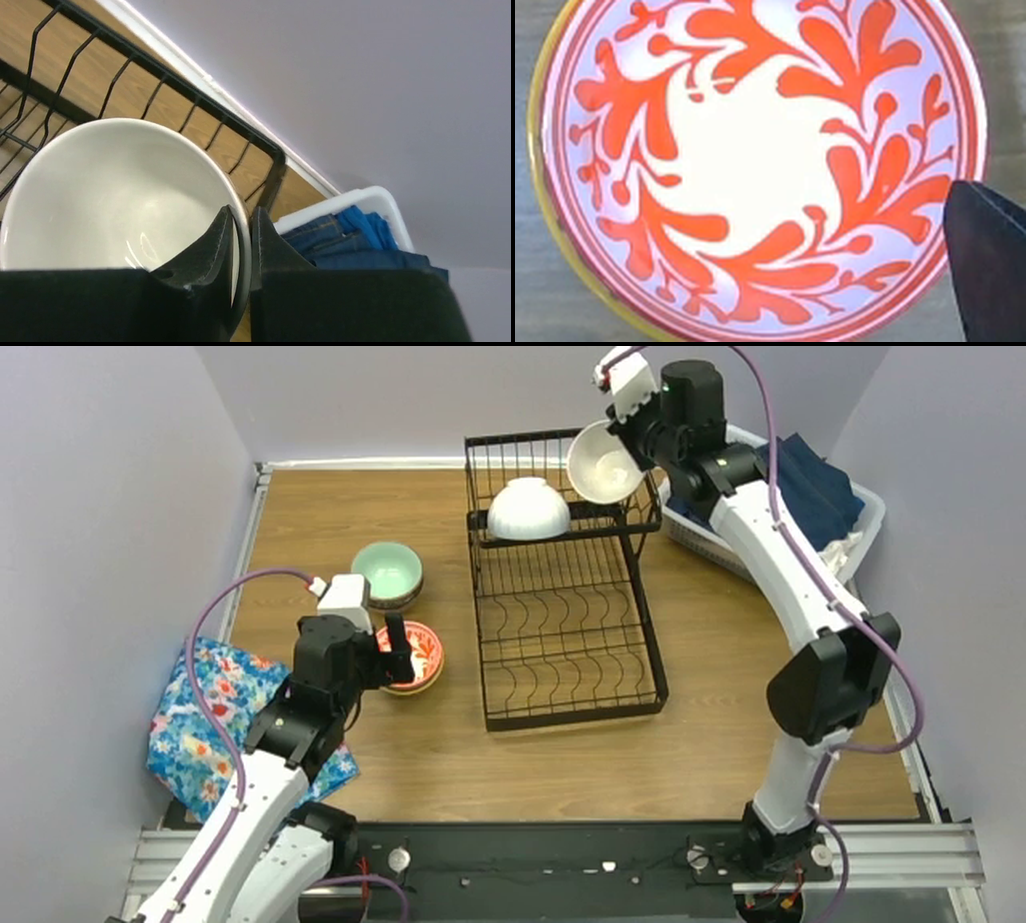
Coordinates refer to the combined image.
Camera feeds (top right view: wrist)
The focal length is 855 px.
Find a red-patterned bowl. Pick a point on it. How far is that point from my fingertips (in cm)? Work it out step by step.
Where the fingertips would meet: at (703, 203), depth ≈ 14.9 cm
Red-patterned bowl: at (762, 134), depth ≈ 26.1 cm
Forward = object depth − fingertip depth = 26.1 − 14.9 = 11.2 cm
Right of the fingertips ≈ 1.3 cm
Down from the fingertips ≈ -0.7 cm
Distance = √(forward² + right² + down²) = √(11.2² + 1.3² + (-0.7)²) = 11.3 cm
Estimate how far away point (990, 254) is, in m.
0.126
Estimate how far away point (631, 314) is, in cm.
21.4
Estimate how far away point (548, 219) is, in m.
0.216
